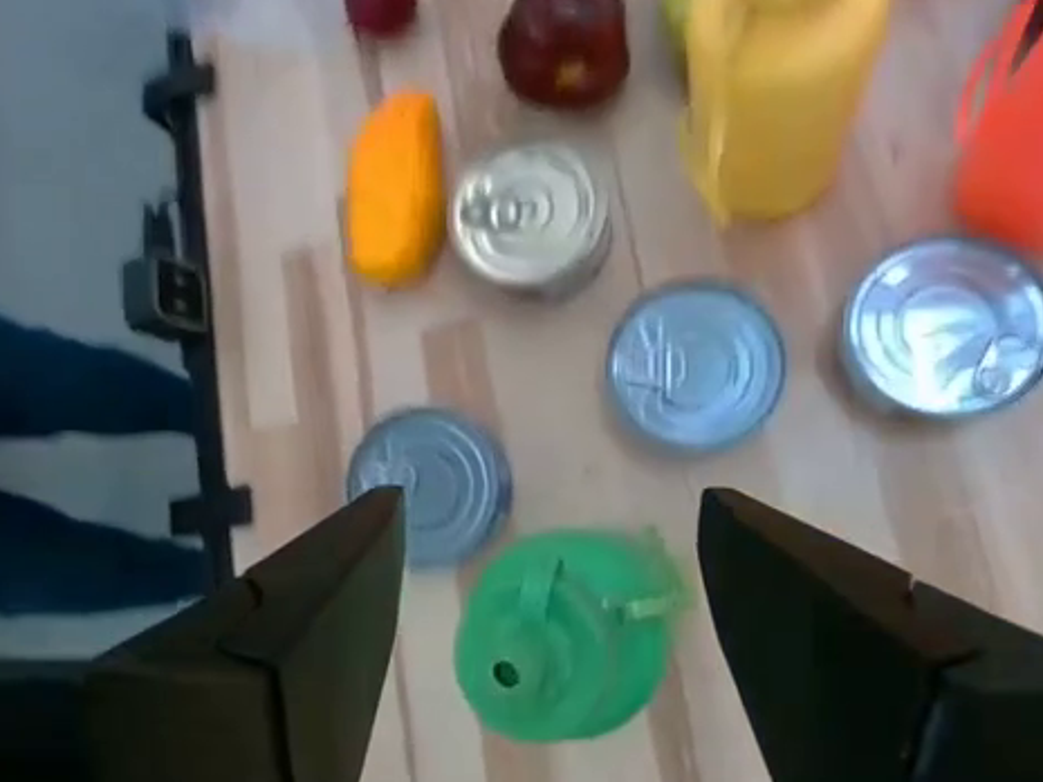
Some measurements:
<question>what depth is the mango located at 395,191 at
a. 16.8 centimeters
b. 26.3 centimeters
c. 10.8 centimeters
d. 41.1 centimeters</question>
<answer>d. 41.1 centimeters</answer>
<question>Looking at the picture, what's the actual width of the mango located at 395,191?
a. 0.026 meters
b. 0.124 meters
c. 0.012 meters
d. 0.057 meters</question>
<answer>d. 0.057 meters</answer>
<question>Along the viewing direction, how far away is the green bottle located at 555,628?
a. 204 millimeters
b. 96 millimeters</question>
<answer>a. 204 millimeters</answer>
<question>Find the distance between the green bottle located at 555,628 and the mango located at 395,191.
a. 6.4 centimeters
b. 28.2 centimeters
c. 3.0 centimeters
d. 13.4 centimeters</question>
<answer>b. 28.2 centimeters</answer>
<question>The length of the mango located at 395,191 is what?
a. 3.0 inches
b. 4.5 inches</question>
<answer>b. 4.5 inches</answer>
